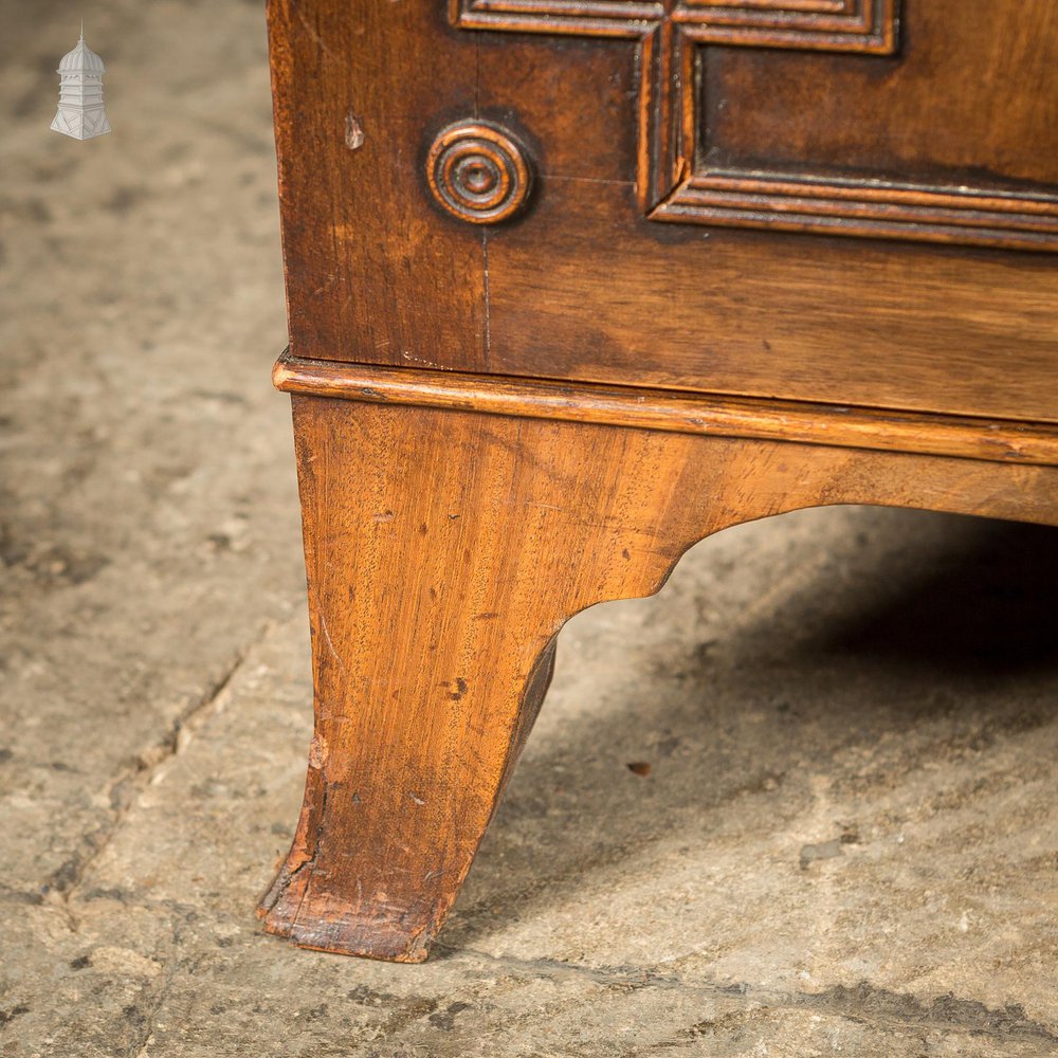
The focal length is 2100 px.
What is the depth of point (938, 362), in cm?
54.0
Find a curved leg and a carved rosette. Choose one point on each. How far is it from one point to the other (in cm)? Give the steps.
Curved leg: pixel (436, 643), depth ≈ 61.1 cm
Carved rosette: pixel (478, 172), depth ≈ 53.7 cm
Offset in the image plane ≈ 12.5 cm
Depth offset = 61.1 - 53.7 = 7.4 cm
Total distance = √(offset in the image plane² + depth offset²) = √(12.5² + 7.4²) = 14.5 cm
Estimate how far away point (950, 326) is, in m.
0.535
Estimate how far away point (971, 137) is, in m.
0.512
